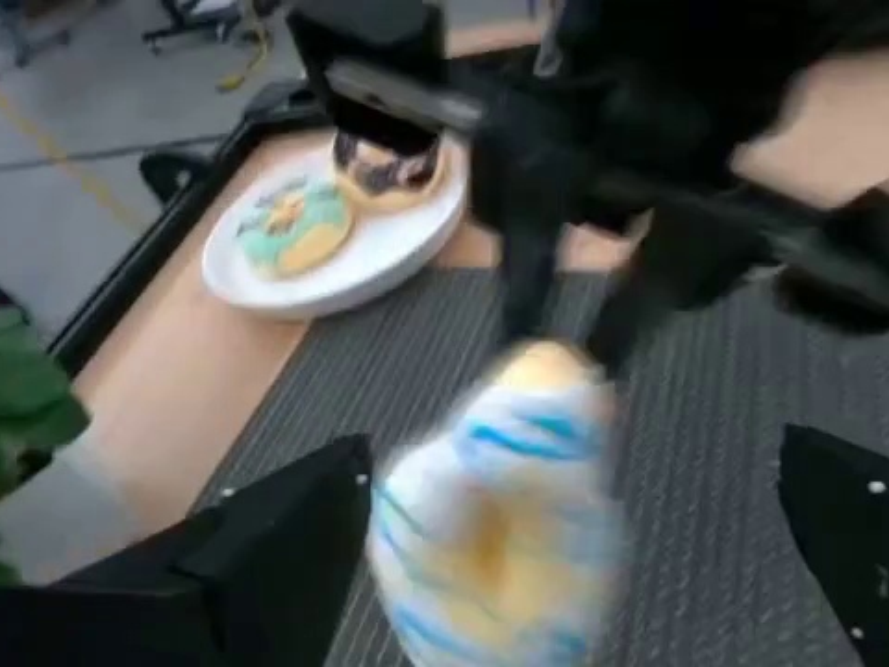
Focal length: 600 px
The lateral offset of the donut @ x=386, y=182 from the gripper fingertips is 10.2 cm to the left.
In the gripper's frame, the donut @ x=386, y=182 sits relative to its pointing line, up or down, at 1.6 cm up.
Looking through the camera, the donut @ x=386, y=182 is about 41.8 cm away.
